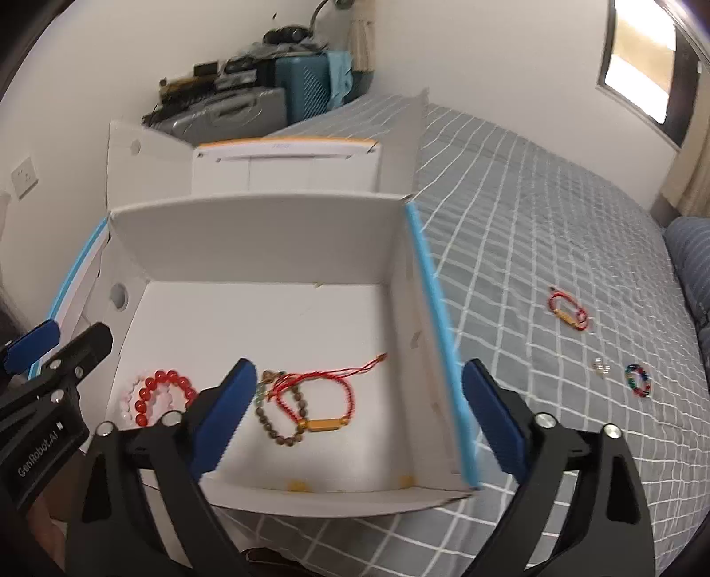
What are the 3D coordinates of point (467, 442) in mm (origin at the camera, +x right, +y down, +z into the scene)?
(53, 77, 114)

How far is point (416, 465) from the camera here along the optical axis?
18.9 centimetres

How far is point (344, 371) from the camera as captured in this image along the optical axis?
0.253 metres

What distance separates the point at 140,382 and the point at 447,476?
302 mm

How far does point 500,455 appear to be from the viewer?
0.224ft

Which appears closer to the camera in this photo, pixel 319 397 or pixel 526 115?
pixel 319 397

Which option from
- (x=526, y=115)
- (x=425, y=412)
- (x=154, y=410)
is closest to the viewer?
(x=425, y=412)

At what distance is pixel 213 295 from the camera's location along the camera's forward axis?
0.293 m

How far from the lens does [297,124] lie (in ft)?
2.535

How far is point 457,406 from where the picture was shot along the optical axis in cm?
12.8

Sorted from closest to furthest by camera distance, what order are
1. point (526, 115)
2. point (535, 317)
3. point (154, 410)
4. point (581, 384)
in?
point (154, 410) → point (581, 384) → point (535, 317) → point (526, 115)

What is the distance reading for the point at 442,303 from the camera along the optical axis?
6.59 inches

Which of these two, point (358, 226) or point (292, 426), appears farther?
point (358, 226)

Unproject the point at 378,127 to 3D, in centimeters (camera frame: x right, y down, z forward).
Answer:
(5.4, -55.2, 81.5)

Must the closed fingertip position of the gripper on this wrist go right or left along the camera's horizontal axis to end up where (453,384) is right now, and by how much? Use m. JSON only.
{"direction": "right", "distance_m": 0.048}

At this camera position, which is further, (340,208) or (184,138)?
(184,138)

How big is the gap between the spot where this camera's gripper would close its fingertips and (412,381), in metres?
0.100

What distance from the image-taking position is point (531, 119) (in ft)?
2.656

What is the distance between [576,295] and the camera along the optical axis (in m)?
0.369

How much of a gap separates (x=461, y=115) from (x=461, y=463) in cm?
118.1

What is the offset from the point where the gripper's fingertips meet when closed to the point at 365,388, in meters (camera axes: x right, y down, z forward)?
(0.002, 0.056, 0.115)

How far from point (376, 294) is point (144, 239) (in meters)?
0.286

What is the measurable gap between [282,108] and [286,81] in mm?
112

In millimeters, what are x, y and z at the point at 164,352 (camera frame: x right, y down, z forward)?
(-219, 70, 239)

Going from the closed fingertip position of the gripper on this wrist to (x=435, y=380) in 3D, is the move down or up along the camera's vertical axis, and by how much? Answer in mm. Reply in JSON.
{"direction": "down", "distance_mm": 20}

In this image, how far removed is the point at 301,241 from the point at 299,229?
0.014 meters

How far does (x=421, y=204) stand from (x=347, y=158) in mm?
162
